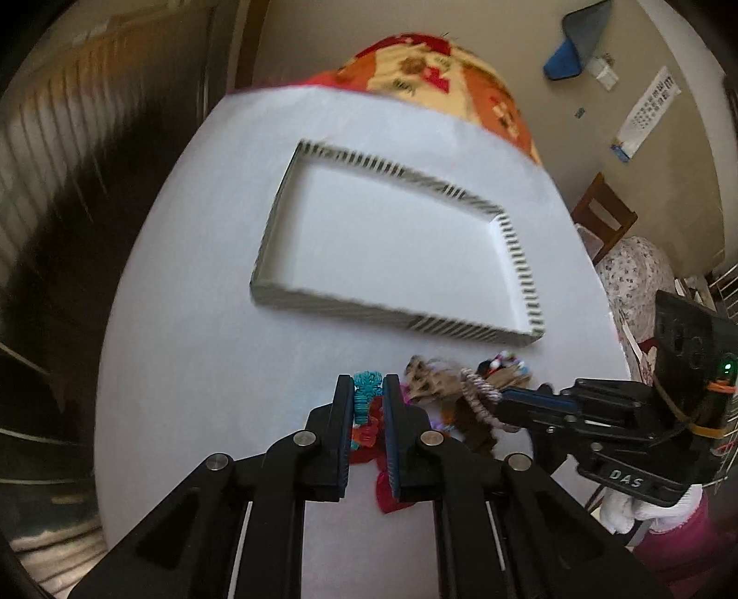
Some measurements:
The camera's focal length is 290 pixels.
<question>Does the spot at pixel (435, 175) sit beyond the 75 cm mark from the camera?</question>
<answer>No</answer>
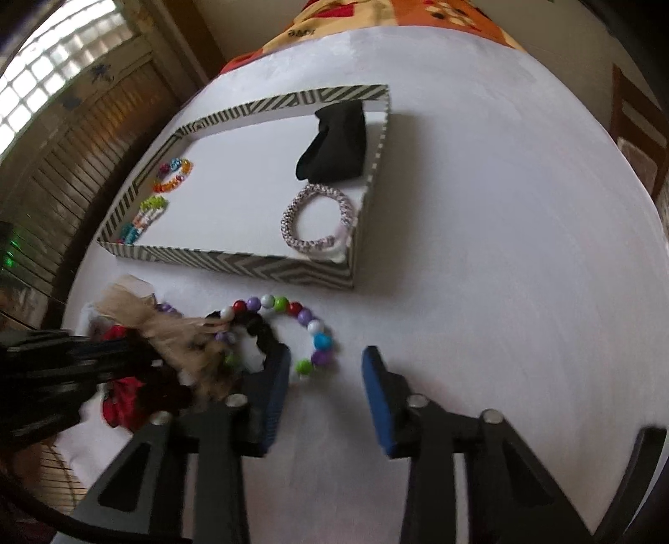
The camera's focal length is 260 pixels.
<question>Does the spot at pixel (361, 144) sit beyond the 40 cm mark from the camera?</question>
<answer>No</answer>
